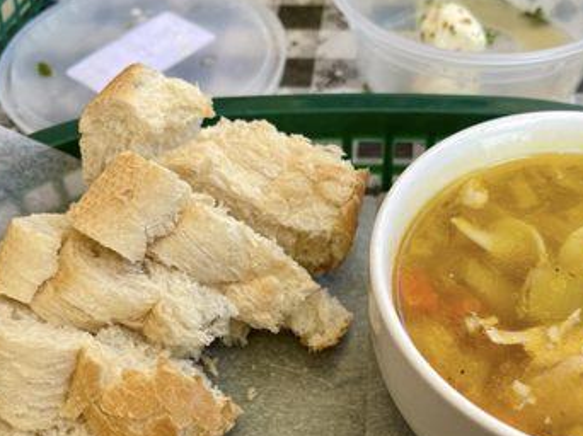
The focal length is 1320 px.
- more remote of the spot at (x=207, y=188) and the plastic container lid: plastic container lid
- the white paper scrap at (x=144, y=50) → the plastic container lid at (x=115, y=16) length (centimetres): 2.9
- depth order the spot at (x=92, y=149) vs the spot at (x=287, y=38) - farther: spot at (x=287, y=38)
- viewer distance to the white paper scrap (centimetres): 53.2
